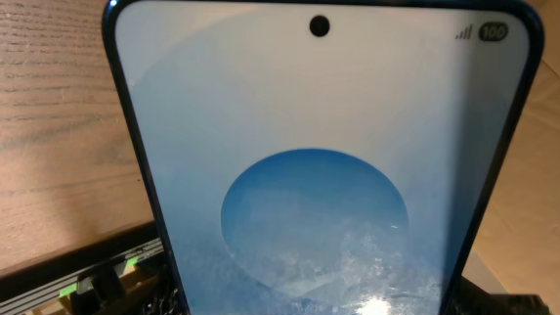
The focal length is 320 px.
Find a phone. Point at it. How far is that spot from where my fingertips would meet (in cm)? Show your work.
Where the fingertips would meet: at (311, 289), depth: about 9.5 cm
Phone: at (323, 112), depth: about 6.5 cm
Ahead = object depth - fingertip depth = 6.5 - 9.5 = -3.0 cm
Right of the fingertips: about 0.3 cm
Down from the fingertips: about -4.7 cm
Straight-line distance = sqrt(ahead^2 + right^2 + down^2) = sqrt((-3.0)^2 + 0.3^2 + (-4.7)^2) = 5.6 cm
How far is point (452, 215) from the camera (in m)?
0.075
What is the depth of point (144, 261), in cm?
37.0
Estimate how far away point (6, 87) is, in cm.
14.5
